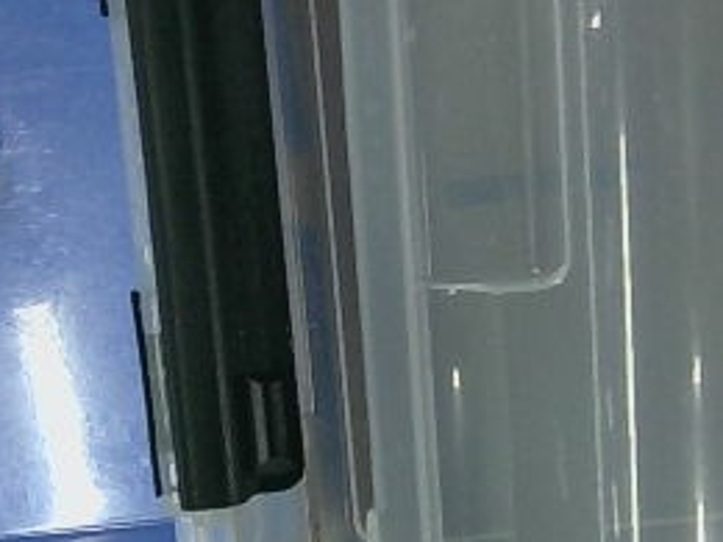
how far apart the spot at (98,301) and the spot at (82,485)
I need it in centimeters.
7 centimeters
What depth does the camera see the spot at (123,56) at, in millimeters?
320 millimeters
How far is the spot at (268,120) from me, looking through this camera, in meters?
0.32 meters
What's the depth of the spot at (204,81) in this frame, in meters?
0.32 meters
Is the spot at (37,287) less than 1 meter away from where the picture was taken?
yes
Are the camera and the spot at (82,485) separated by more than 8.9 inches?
yes
